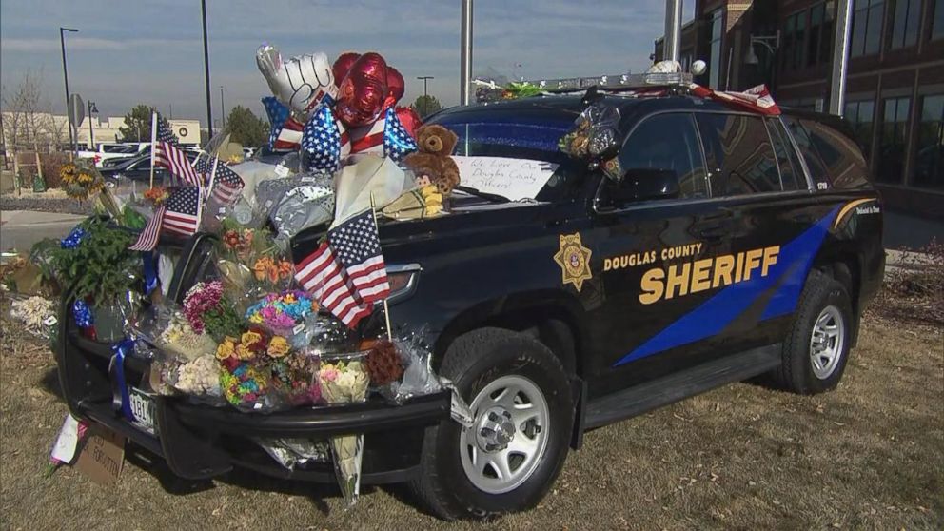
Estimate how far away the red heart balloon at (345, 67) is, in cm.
419.5
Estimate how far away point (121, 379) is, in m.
3.342
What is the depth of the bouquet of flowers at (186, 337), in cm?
288.3
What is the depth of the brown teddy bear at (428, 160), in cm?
356.4
